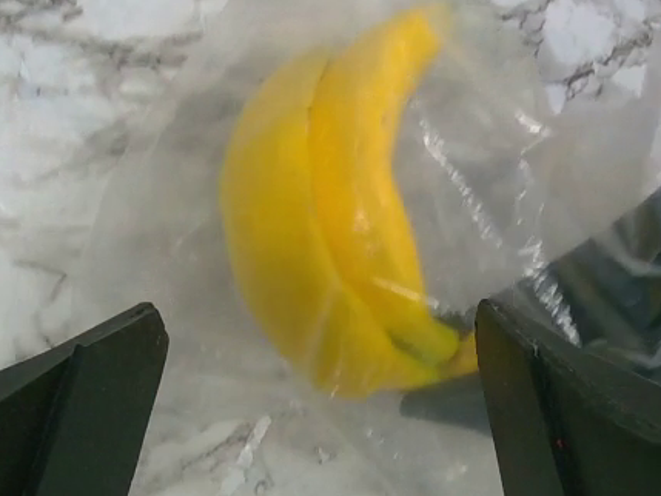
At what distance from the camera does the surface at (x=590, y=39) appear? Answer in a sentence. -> Measured from the camera, the surface at (x=590, y=39) is 0.372 m away.
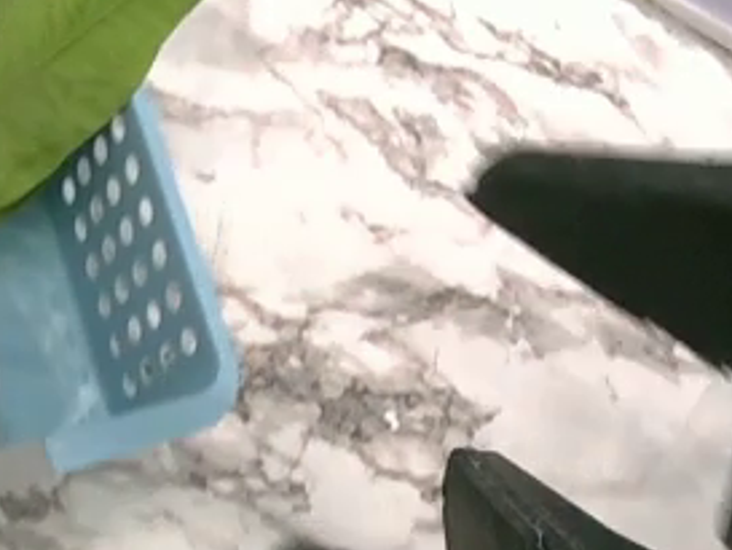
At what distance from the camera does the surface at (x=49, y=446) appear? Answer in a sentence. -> Measured from the camera, the surface at (x=49, y=446) is 0.274 m away.
